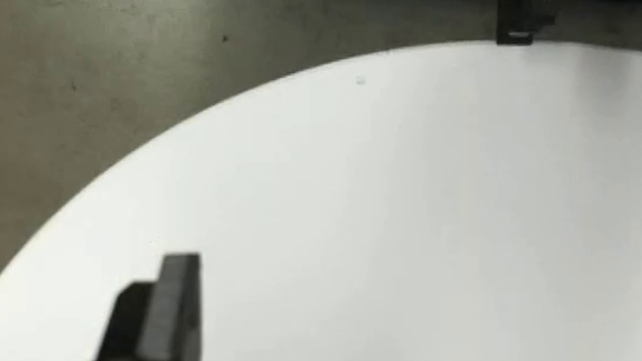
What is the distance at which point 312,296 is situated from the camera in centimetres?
61.8

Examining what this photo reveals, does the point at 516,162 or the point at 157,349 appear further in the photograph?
the point at 516,162

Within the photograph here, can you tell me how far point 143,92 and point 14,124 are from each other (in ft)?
0.808

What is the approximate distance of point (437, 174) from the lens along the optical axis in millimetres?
604

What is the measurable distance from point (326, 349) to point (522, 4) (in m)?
0.271

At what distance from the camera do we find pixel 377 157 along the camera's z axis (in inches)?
23.93

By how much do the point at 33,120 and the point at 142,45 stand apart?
0.791ft

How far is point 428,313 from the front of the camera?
610 millimetres

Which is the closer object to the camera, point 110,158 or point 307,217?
point 307,217

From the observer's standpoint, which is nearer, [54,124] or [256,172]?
[256,172]

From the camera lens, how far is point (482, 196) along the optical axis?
23.69 inches

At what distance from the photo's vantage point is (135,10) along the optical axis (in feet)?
4.835

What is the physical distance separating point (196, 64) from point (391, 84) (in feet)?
3.002

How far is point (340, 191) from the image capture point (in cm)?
61.2

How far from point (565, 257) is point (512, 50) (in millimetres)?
145

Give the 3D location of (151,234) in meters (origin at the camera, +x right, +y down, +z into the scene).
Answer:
(-0.125, 0.039, 0.629)

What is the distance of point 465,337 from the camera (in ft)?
1.997

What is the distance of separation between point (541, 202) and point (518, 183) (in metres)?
0.020

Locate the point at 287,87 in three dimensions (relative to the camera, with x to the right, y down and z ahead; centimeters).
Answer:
(-2.4, -6.6, 61.5)

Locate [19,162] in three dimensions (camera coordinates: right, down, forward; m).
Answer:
(-0.540, -0.033, 1.522)

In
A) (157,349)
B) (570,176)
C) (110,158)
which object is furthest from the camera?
(110,158)

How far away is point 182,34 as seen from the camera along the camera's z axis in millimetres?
1468

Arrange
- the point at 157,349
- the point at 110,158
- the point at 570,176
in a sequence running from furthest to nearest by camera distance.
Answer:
the point at 110,158, the point at 570,176, the point at 157,349
